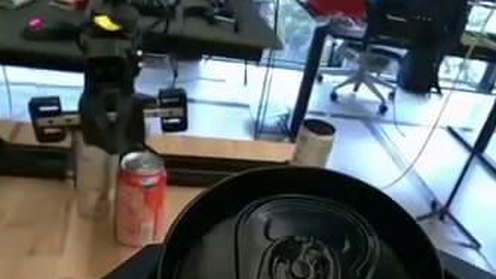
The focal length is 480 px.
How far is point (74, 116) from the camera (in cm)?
57.9
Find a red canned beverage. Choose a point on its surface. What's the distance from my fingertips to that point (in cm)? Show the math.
Where the fingertips would meet: at (305, 264), depth ≈ 10.9 cm
Red canned beverage: at (141, 174), depth ≈ 61.2 cm
Forward = object depth - fingertip depth = 61.2 - 10.9 = 50.3 cm
Right of the fingertips ≈ -15.9 cm
Down from the fingertips ≈ -2.9 cm
Total distance = √(forward² + right² + down²) = √(50.3² + (-15.9)² + (-2.9)²) = 52.8 cm
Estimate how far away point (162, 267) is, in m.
0.092
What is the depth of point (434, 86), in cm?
390.8
